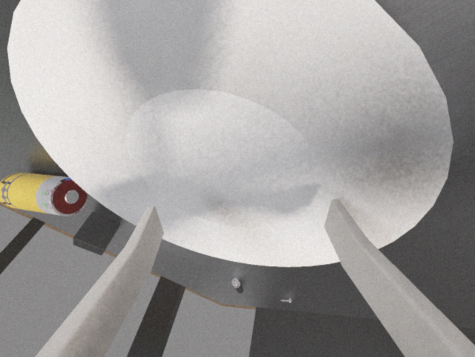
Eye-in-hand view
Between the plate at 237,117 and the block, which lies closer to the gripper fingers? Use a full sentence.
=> Of the plate and the block, the fingers are closer to the plate.
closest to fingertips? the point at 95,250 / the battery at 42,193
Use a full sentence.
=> Of the point at 95,250 and the battery at 42,193, the manipulator's fingertips sit nearer to the battery at 42,193.
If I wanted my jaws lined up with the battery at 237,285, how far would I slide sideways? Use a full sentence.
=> Compared with the fingertips, the battery at 237,285 sits off to the side by 0.1 centimetres left.
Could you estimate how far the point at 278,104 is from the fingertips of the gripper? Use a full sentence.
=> Distance from the claw tips to the point at 278,104 is estimated at 6.0 centimetres.
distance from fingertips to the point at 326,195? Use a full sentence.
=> From the fingertips, the distance to the point at 326,195 comes to 5.1 centimetres.
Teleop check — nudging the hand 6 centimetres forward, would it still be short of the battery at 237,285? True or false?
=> true
